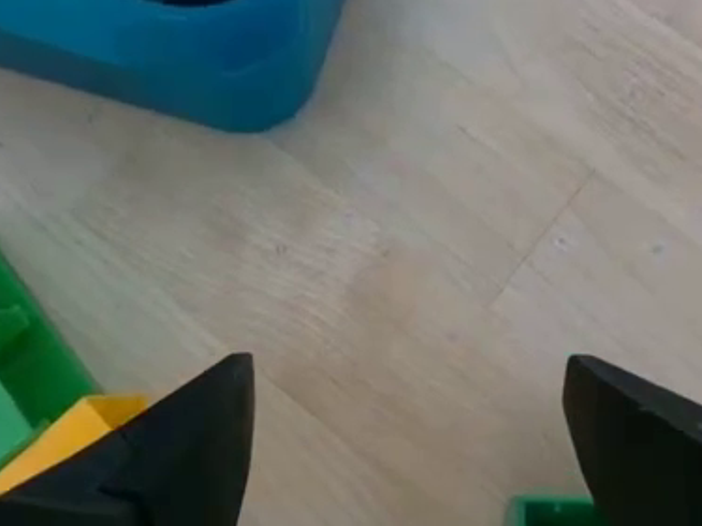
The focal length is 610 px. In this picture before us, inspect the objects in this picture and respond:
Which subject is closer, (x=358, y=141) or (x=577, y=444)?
(x=577, y=444)

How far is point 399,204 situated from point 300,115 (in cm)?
3.6

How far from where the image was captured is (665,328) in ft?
0.494

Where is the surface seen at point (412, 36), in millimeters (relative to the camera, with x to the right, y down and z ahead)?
(17, -62, 167)

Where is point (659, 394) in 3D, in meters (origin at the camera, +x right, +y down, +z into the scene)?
(0.045, 0.019, 0.087)

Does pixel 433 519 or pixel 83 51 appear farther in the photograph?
pixel 433 519

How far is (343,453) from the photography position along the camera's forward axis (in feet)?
0.484

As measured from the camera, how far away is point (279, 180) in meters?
0.161

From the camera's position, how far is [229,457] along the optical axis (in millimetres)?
86

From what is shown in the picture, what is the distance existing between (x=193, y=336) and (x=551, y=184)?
100 millimetres

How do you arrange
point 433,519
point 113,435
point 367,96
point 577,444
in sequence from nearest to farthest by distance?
point 113,435 < point 577,444 < point 433,519 < point 367,96

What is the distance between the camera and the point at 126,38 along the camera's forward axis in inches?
4.31

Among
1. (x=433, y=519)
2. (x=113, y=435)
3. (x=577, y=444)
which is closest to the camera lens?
(x=113, y=435)

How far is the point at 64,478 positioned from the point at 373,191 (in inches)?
4.38

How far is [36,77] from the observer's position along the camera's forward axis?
0.168 m

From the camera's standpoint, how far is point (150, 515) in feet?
0.203

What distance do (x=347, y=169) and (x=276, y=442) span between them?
0.237ft

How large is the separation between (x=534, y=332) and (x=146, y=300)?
99mm

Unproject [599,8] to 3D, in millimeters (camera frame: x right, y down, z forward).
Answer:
(69, -70, 166)

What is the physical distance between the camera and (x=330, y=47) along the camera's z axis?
0.547 ft

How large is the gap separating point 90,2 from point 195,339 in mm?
81

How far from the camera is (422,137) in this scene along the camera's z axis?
6.36 inches

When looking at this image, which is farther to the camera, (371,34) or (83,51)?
(371,34)
